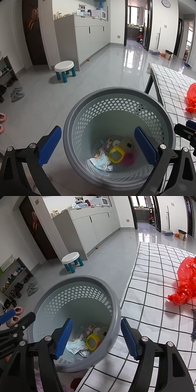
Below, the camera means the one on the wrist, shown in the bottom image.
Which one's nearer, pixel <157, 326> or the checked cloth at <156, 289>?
pixel <157, 326>
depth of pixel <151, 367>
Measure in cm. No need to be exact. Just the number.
4
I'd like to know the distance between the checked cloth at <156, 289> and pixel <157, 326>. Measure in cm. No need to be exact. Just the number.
10
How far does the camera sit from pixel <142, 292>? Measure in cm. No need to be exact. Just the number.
21
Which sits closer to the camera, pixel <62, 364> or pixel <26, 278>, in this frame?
pixel <62, 364>
